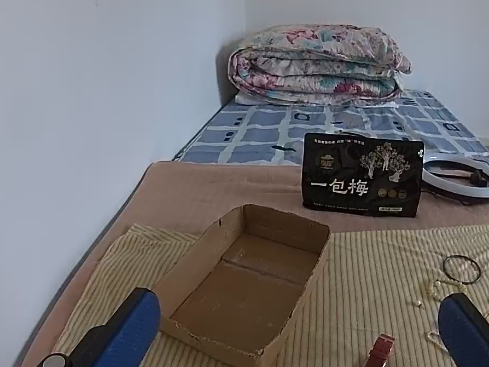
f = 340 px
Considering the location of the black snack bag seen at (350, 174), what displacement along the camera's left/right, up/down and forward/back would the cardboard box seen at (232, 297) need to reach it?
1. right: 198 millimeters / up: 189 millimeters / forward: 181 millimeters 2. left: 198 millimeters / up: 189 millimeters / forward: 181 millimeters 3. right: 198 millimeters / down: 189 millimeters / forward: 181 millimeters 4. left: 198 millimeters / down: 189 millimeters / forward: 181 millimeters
1.
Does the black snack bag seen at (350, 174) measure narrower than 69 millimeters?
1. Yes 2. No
2.
